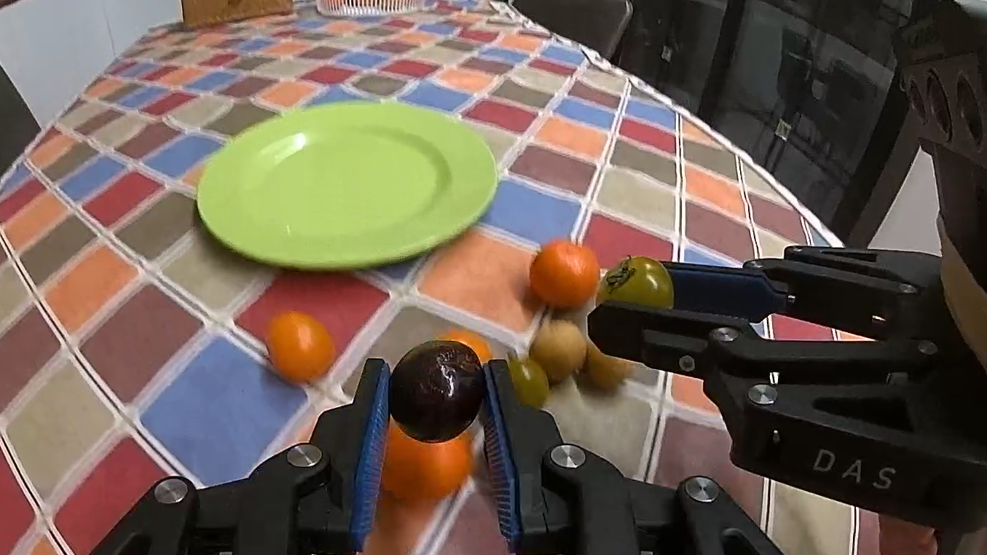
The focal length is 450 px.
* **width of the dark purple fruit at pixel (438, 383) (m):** 0.024
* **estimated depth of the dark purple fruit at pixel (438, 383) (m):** 0.110
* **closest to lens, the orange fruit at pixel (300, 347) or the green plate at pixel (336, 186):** orange fruit
